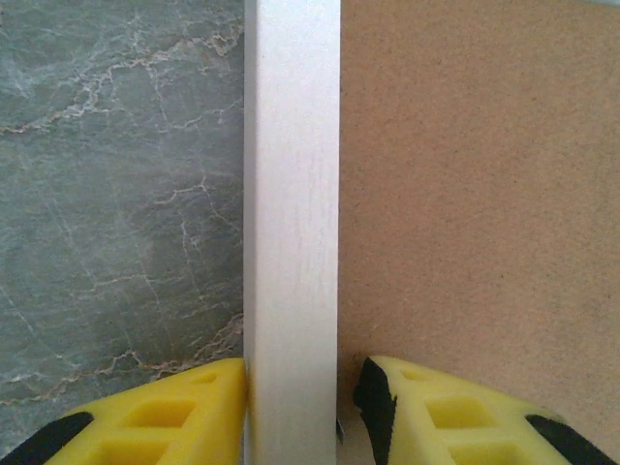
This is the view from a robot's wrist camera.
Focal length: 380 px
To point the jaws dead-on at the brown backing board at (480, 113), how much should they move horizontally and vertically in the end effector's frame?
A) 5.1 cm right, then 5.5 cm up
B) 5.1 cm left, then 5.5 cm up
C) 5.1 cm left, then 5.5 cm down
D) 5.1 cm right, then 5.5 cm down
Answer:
A
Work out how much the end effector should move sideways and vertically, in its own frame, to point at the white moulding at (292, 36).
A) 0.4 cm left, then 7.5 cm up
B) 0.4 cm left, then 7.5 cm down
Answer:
A
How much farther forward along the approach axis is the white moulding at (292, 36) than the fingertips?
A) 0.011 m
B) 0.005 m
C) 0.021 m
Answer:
C
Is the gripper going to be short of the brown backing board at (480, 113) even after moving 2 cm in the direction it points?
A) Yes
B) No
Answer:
A
